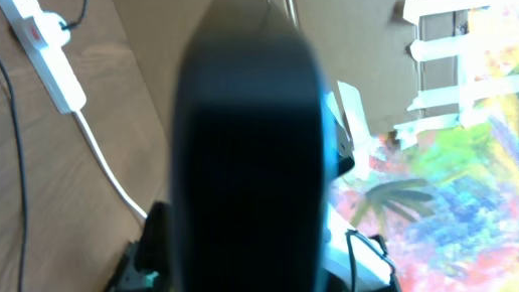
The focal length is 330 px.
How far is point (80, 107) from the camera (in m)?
0.566
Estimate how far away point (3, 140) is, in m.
0.428
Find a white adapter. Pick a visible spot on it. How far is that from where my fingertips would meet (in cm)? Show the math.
Where the fingertips would meet: pixel (240, 283), depth ≈ 9.5 cm
White adapter: pixel (37, 24), depth ≈ 46.6 cm
Forward = object depth - fingertip depth = 46.6 - 9.5 = 37.1 cm
Right of the fingertips ≈ -29.5 cm
Down from the fingertips ≈ -24.0 cm
Distance = √(forward² + right² + down²) = √(37.1² + (-29.5)² + (-24.0)²) = 53.1 cm
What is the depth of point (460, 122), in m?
0.953
